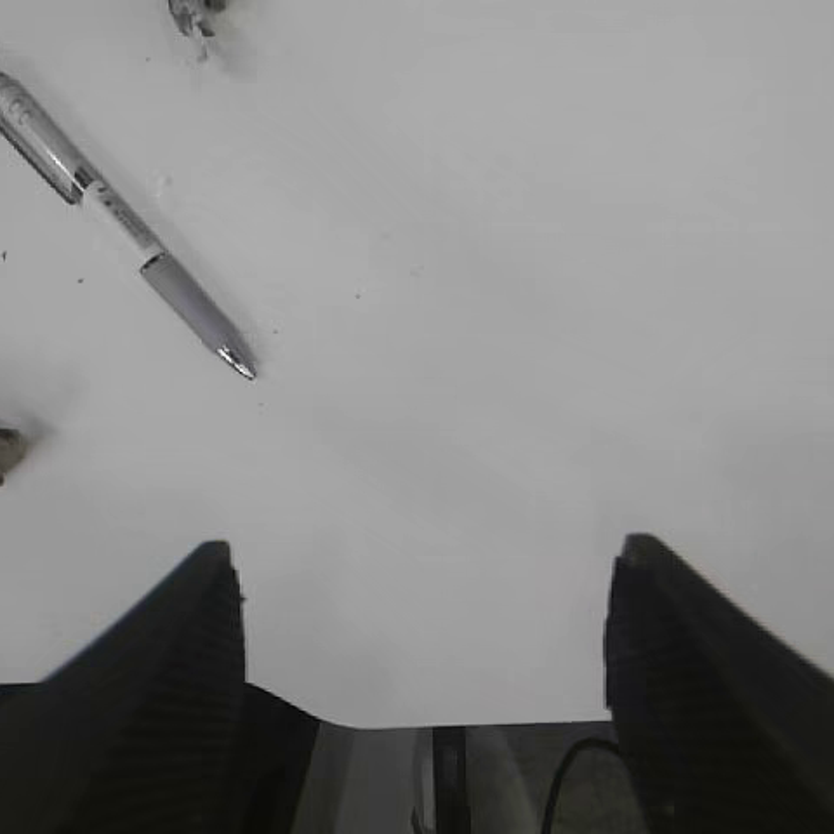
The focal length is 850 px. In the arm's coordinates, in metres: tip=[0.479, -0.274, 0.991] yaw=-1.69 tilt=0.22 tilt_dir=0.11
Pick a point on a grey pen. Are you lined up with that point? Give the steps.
Grey pen: at (19, 117)
Where the gripper would land: (436, 339)
Error right in the image ≈ -0.147 m
Error up in the image ≈ 0.078 m
Image right, in the arm's axes = (cos(yaw), sin(yaw)) = (cos(-1.69), sin(-1.69)) = (-0.119, -0.993)
Image up, in the arm's axes = (-sin(yaw), cos(yaw)) = (0.993, -0.119)
Move = error right · image right + error up · image up = -0.147 · (-0.119, -0.993) + 0.078 · (0.993, -0.119) = (0.095, 0.137) m
New position = tip + move = (0.479, -0.274) + (0.095, 0.137) = (0.574, -0.137) m
Distance to move = √(0.095² + 0.137²) = 0.167 m
Lined up (within 0.02 m)? 0.167 ≥ 0.02, so no
